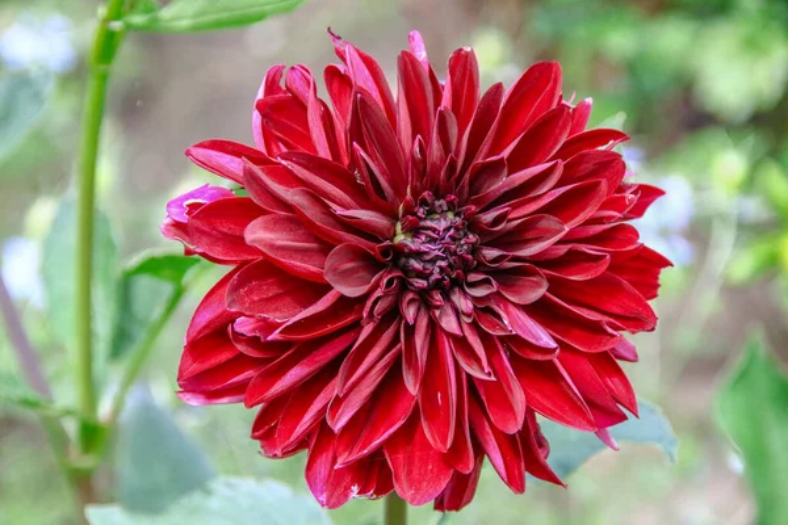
The longest measurement of the dark crimson petal at (439, 393) is around 2.8cm.
The width of the dark crimson petal at (439, 393) is 0.8cm.
The layered petal rosette at (415, 276) measures 11.3cm across.
Seen from the camera, the layered petal rosette at (415, 276) lies at a depth of 27.6cm.
The flower center at (435, 244) measures 1.9cm across.
